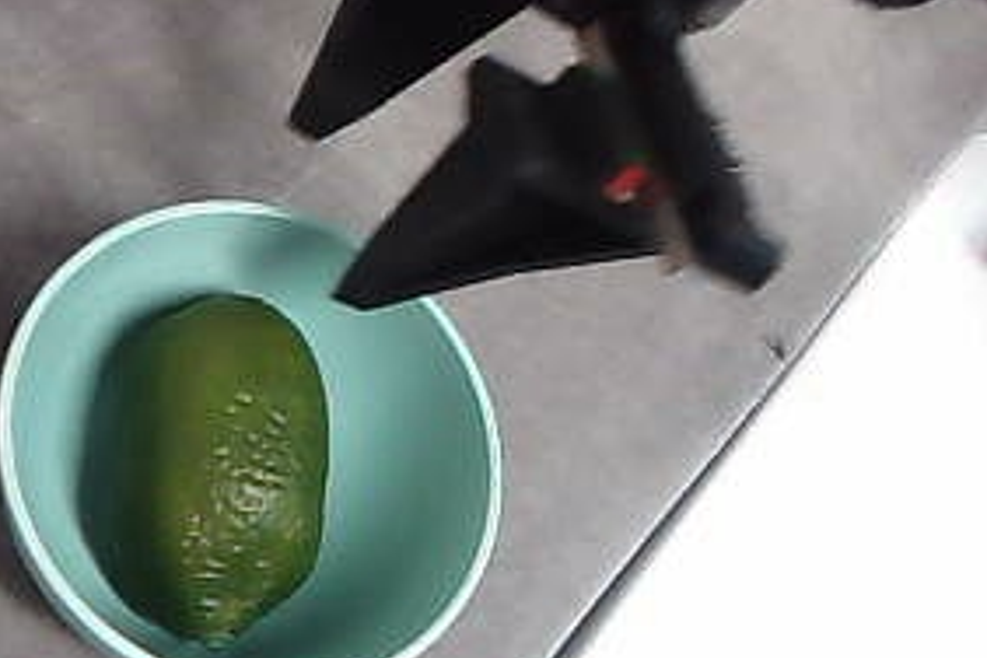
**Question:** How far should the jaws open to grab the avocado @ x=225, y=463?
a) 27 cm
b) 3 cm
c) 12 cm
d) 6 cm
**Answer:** d

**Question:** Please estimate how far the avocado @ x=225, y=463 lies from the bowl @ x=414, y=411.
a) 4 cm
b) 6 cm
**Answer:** b

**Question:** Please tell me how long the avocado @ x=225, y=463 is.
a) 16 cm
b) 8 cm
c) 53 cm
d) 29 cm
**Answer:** b

